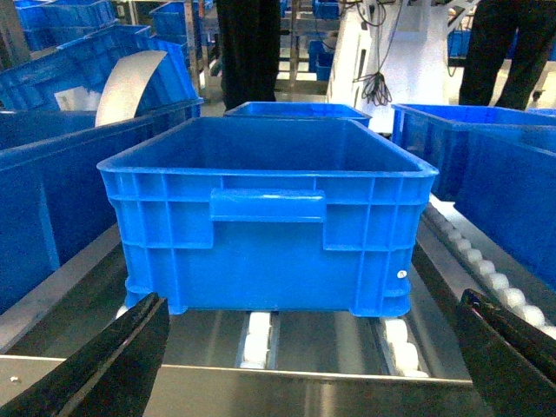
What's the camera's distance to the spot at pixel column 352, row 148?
66.2 cm
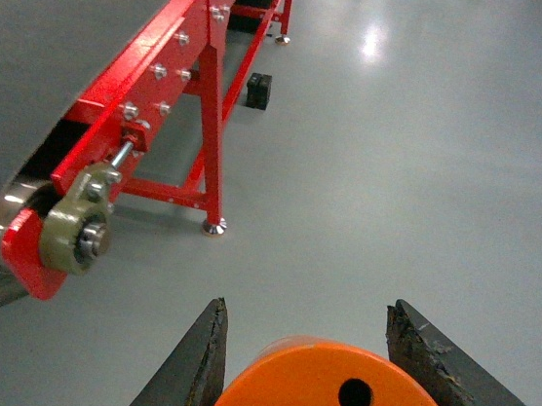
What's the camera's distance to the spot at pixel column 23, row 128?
34.8 cm
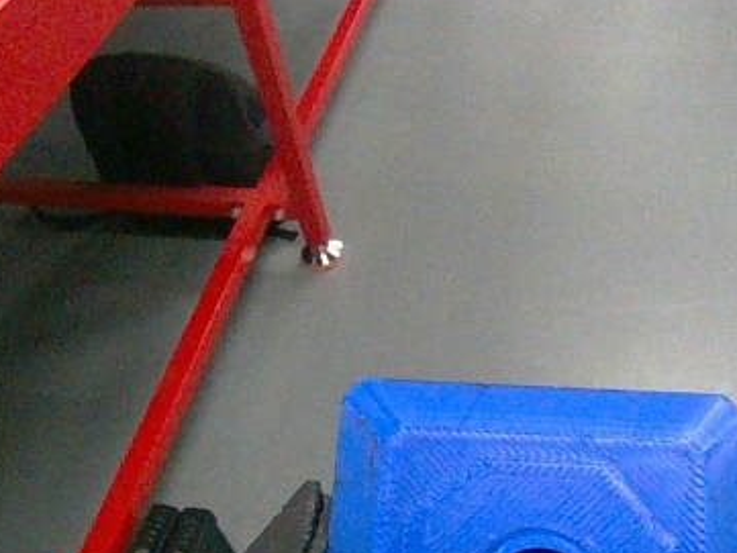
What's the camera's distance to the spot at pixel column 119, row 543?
112.6 cm
